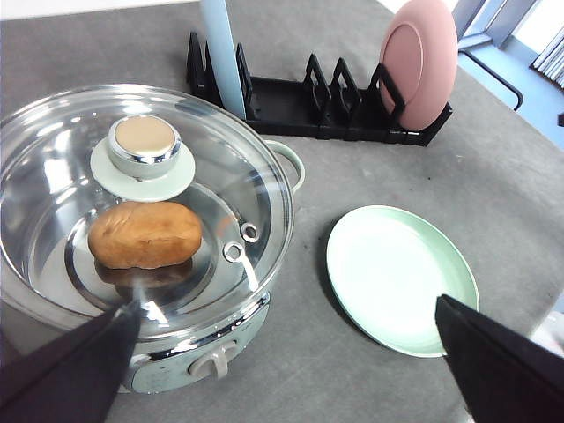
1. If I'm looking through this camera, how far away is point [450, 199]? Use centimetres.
64 cm
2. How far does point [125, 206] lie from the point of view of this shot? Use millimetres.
351 mm
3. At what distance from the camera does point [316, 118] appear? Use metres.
0.64 m
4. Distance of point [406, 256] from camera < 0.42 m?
No
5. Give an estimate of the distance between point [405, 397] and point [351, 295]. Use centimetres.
12 cm
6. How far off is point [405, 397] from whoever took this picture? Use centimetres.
42 cm
